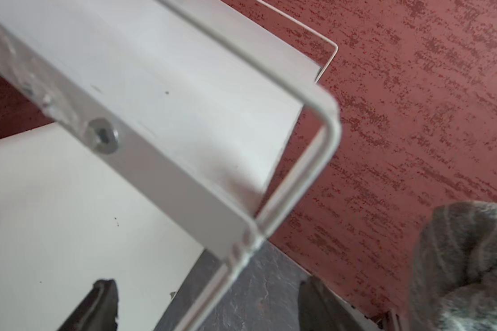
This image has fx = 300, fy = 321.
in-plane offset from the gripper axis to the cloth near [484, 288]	Right 14.6 cm and down 5.7 cm.
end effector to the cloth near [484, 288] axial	4.2 cm.
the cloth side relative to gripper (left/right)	Right.
